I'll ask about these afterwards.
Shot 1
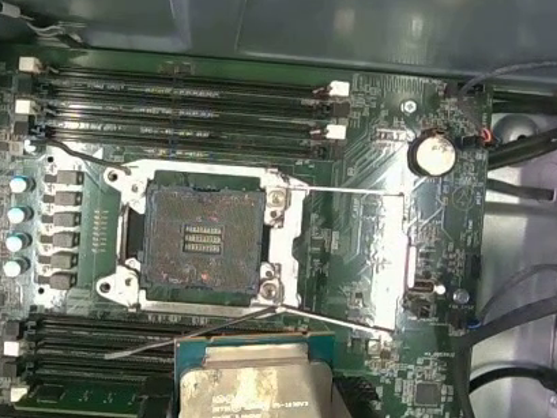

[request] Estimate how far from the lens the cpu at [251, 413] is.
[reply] 6 inches
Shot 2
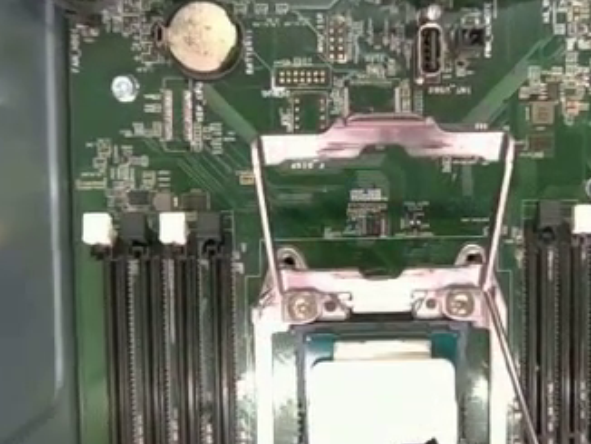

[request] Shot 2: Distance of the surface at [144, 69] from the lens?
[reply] 9 inches
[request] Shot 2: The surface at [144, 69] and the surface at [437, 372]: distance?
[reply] 5 inches
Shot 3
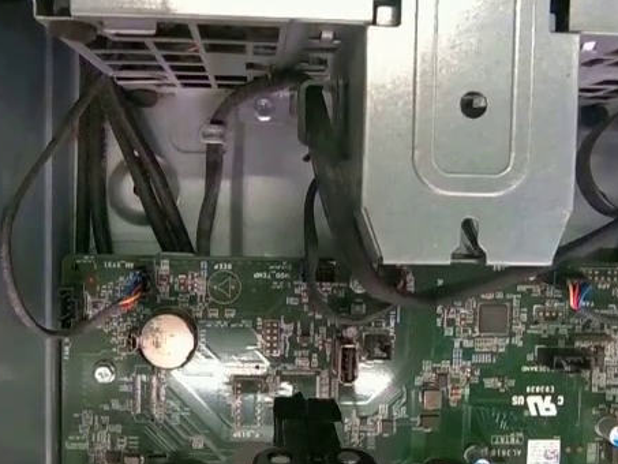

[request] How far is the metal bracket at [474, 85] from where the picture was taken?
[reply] 5 inches
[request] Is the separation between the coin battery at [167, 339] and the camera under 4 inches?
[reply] no
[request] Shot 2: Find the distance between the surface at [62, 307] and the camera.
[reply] 9 inches
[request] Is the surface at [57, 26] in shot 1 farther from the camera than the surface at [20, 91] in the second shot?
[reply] yes
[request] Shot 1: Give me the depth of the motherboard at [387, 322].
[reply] 11 inches
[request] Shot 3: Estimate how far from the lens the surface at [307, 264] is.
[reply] 8 inches
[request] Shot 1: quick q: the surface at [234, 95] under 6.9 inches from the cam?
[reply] no
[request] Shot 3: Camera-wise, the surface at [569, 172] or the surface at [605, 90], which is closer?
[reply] the surface at [569, 172]
